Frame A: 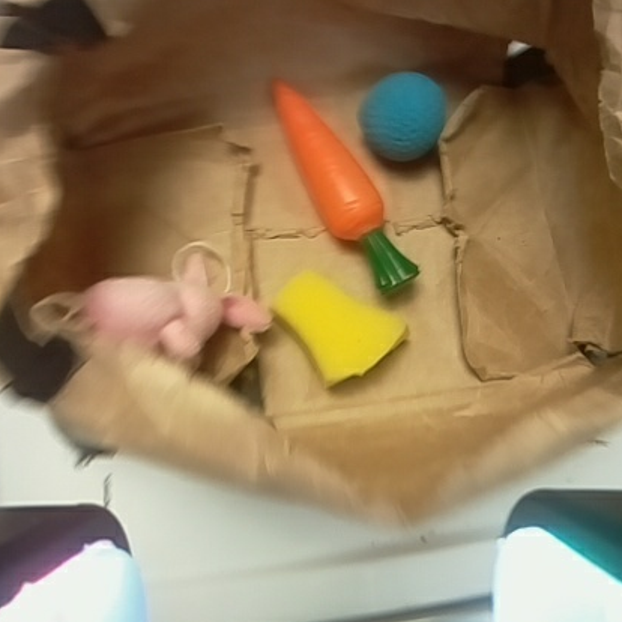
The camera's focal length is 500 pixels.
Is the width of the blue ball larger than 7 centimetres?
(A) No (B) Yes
(A) No

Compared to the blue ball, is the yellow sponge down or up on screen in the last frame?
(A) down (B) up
(A) down

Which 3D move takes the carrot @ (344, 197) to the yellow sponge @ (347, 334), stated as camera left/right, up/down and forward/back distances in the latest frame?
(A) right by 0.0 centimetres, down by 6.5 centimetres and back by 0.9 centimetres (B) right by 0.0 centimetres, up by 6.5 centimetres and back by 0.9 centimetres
(A) right by 0.0 centimetres, down by 6.5 centimetres and back by 0.9 centimetres

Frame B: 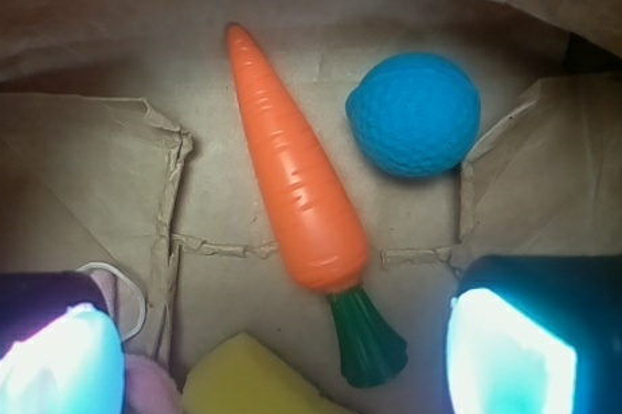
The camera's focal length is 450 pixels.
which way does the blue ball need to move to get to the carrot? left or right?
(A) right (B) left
(B) left

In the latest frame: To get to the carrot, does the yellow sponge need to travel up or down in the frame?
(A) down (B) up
(B) up

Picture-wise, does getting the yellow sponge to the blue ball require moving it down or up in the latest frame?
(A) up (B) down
(A) up

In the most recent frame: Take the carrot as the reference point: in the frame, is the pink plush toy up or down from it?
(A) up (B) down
(B) down

